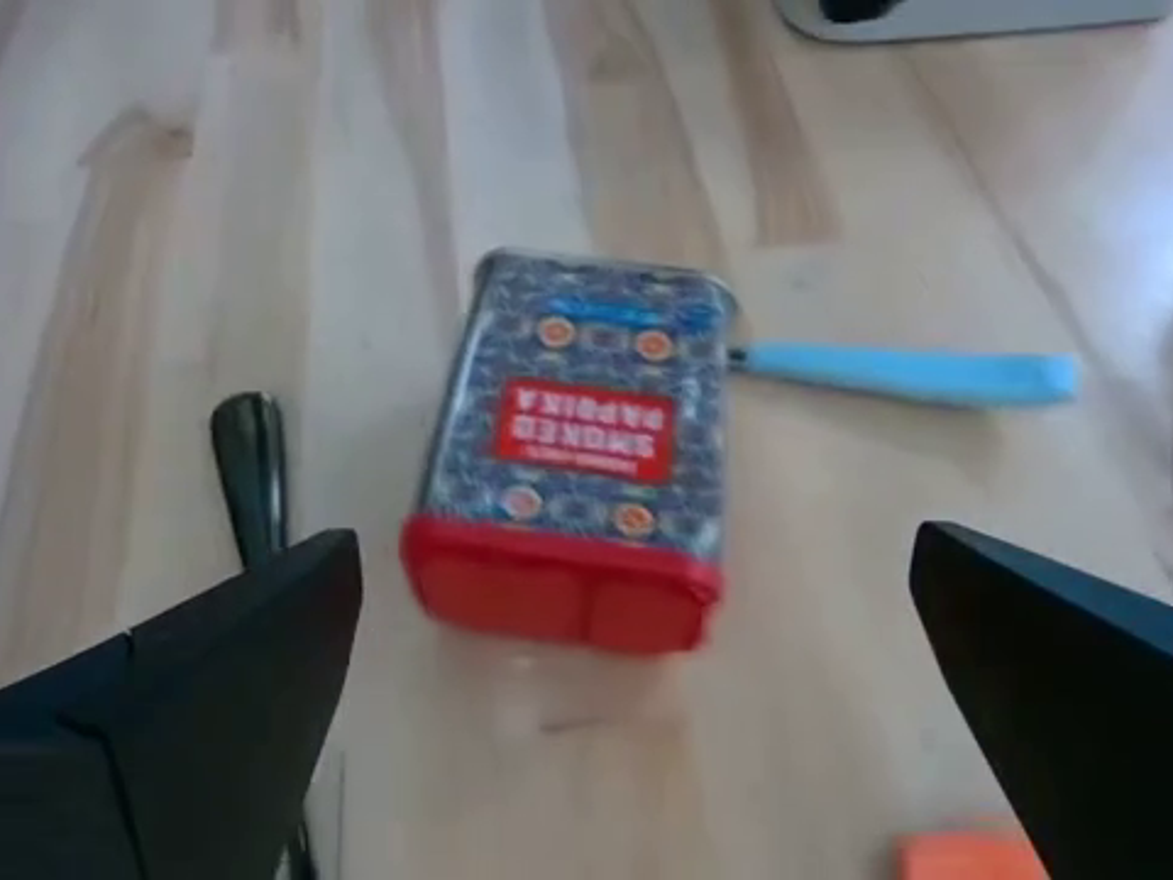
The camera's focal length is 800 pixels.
How long is the patterned smoked-paprika tin in reality?
3.5 inches
Quick check: width of the patterned smoked-paprika tin?
2.4 inches
